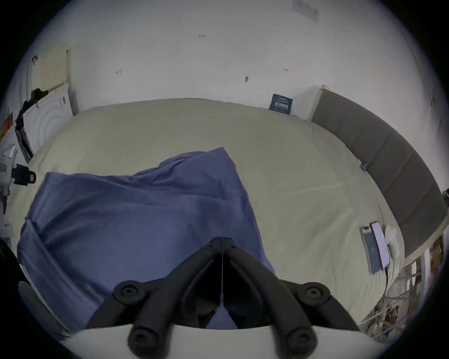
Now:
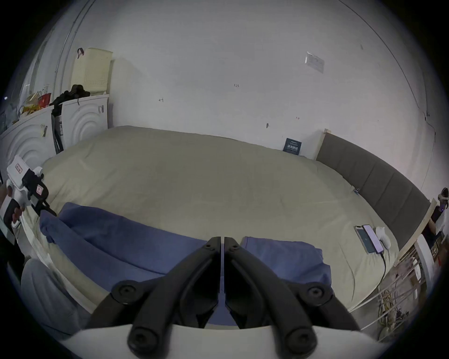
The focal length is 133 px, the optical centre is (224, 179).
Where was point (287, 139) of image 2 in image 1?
[275, 95]
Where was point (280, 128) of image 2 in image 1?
[264, 82]
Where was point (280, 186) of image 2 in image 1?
[246, 162]
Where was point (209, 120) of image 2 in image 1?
[173, 81]
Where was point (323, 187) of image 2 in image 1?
[320, 159]
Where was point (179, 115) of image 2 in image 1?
[139, 83]
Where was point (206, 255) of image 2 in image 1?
on the gripper
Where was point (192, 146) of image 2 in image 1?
[140, 117]
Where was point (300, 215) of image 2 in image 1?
[272, 221]
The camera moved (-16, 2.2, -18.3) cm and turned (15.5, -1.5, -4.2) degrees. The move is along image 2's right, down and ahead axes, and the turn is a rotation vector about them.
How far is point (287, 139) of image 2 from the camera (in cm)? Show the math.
In image 1: (275, 95)
Lens distortion: too large to triangulate
Estimated depth ≈ 113.1 cm
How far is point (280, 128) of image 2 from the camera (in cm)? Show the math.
In image 1: (264, 82)
Lens distortion: too large to triangulate
Estimated depth ≈ 108.4 cm
